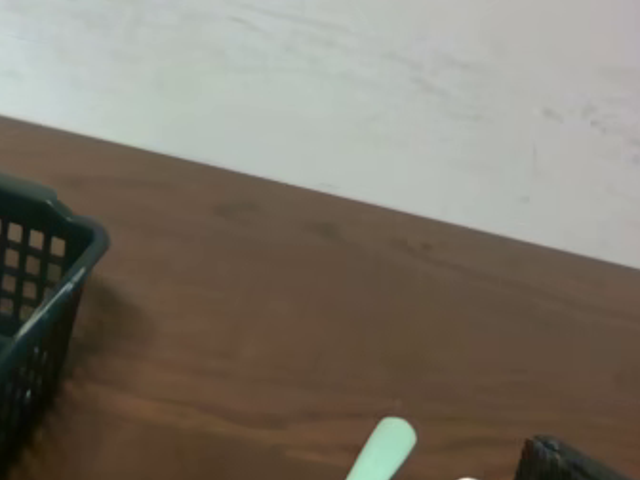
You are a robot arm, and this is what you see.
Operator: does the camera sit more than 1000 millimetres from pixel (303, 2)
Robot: Nope
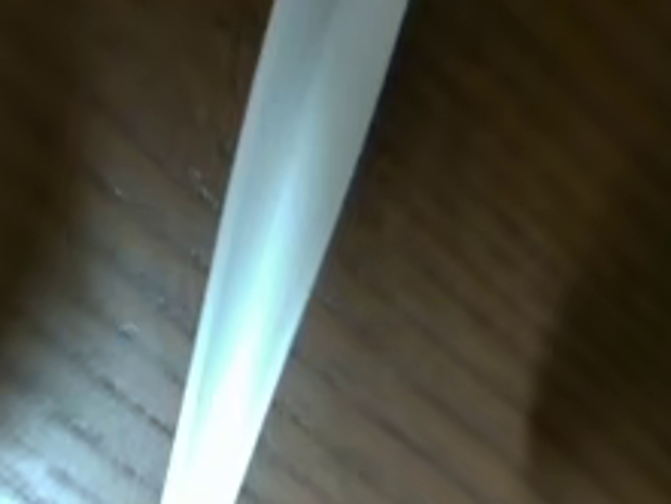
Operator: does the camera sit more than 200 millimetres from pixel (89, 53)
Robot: Nope
